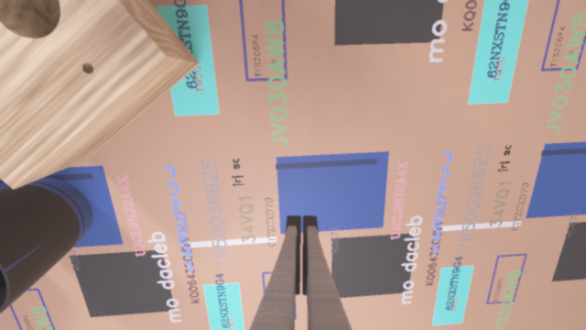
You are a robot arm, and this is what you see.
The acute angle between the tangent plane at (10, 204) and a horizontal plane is 87°.
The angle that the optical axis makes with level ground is 72°.
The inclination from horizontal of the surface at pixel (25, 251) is 88°.
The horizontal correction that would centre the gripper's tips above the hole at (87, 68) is 5.0 in.
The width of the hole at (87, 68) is 0.2 in.
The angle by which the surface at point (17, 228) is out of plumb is 2°.
